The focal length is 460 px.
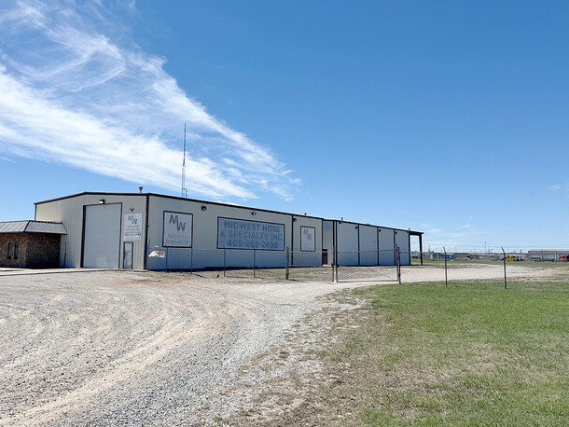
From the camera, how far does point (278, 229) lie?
157ft

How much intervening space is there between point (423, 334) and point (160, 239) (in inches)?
1067

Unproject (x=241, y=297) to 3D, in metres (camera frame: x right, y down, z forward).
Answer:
(-1.80, 3.47, 18.97)

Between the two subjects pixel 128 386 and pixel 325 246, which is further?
pixel 325 246

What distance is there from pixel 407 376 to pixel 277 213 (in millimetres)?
40076

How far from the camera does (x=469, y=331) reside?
11.5 metres

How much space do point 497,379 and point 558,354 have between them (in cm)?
240

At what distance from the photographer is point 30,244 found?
119 ft

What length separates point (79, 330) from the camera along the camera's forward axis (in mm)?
11174

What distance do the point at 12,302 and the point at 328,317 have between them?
34.8 feet

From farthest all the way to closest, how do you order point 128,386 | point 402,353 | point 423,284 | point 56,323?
point 423,284 > point 56,323 > point 402,353 > point 128,386

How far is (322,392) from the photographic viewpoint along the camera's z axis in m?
6.99

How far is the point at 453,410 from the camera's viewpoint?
6.15 metres

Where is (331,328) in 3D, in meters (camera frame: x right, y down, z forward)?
(1.21, 3.02, 12.27)

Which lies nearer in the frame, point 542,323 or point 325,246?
point 542,323

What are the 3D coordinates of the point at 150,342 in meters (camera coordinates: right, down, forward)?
(-2.98, 2.87, 10.14)

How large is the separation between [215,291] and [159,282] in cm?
514

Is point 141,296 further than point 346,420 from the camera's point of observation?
Yes

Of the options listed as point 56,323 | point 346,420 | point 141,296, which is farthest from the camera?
point 141,296

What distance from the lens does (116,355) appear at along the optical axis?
349 inches

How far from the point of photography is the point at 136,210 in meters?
34.8

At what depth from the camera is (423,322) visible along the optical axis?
13.0 m

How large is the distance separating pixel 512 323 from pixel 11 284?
68.2 ft
